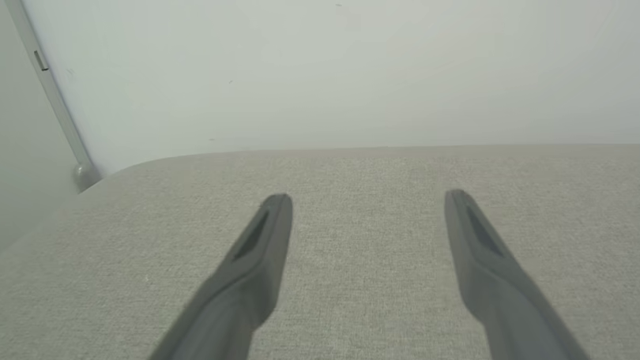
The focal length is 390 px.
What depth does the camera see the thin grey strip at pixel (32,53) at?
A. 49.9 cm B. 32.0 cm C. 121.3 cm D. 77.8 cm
D.
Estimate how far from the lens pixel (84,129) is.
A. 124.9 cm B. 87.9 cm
B.
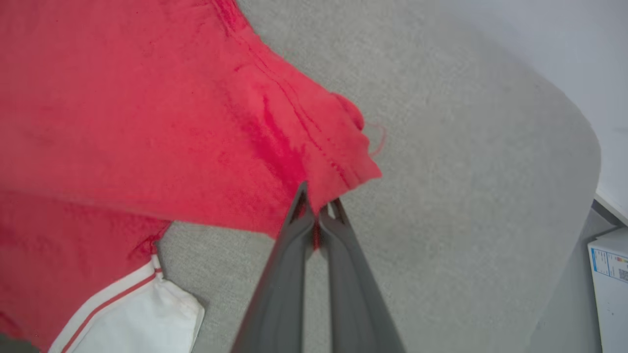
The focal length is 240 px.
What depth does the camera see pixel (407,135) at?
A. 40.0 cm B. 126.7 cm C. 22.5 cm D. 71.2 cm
C.
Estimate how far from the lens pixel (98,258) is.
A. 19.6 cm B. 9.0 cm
A.
